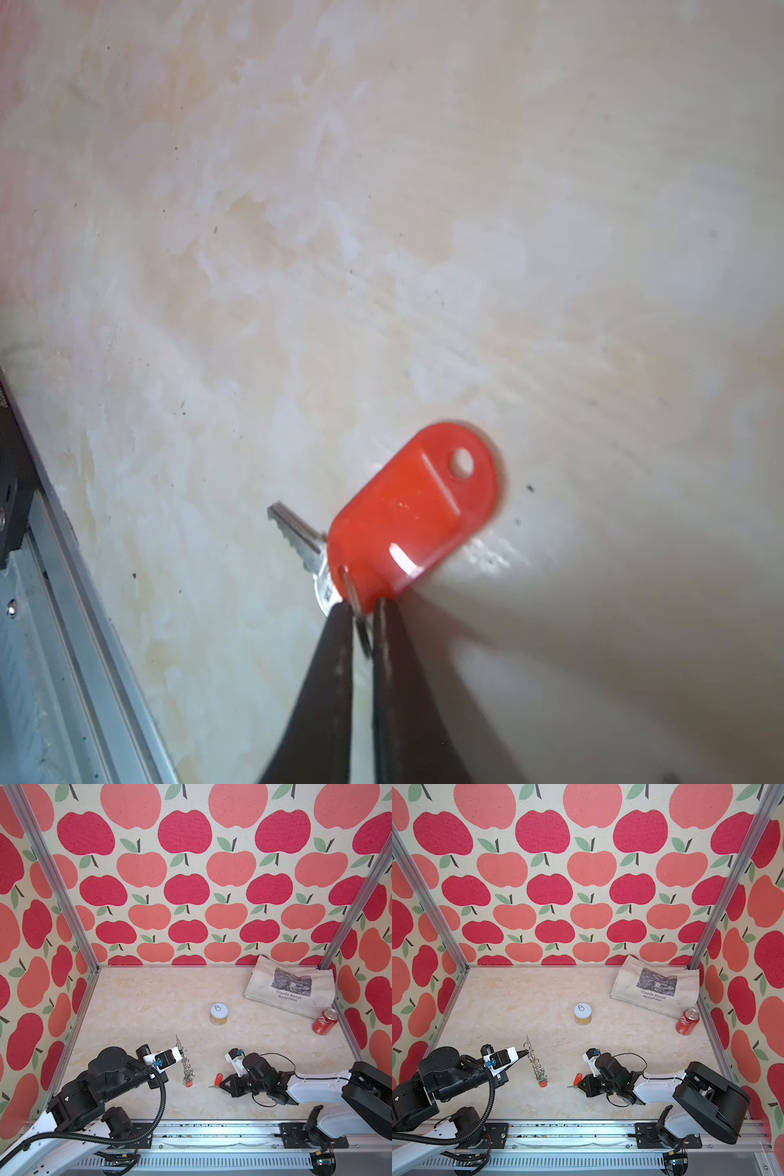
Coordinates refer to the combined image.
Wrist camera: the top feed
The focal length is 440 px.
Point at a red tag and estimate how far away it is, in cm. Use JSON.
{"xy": [412, 508], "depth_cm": 9.4}
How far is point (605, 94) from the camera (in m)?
0.079
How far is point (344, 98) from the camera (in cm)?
11.9
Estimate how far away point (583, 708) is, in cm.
7.4
